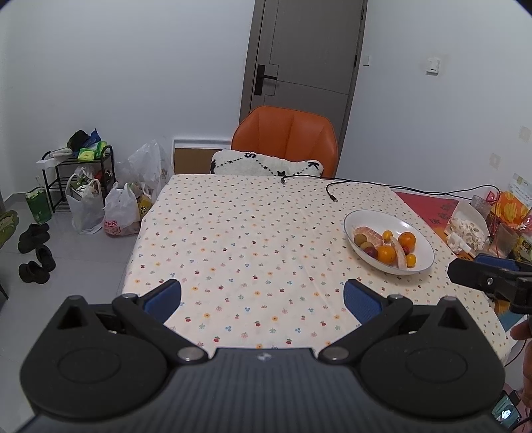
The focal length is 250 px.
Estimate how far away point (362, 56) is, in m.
1.548
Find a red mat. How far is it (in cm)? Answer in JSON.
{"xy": [426, 207], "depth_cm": 72.5}
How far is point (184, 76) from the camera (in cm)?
149.3
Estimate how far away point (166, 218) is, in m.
0.474
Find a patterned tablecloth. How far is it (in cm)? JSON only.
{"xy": [249, 240], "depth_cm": 45.3}
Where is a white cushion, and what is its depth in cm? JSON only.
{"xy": [266, 163], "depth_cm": 103.6}
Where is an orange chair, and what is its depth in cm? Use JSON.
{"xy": [286, 143], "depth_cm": 112.2}
